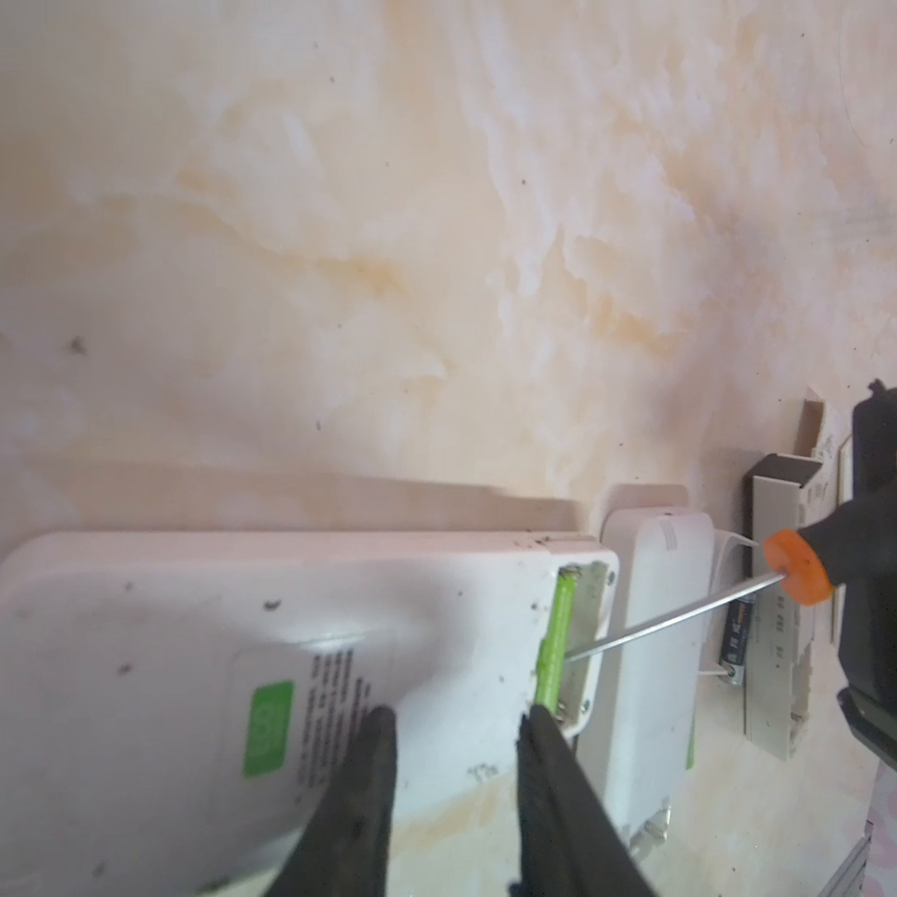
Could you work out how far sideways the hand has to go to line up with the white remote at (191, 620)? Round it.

4 cm left to line up with the white remote at (191, 620).

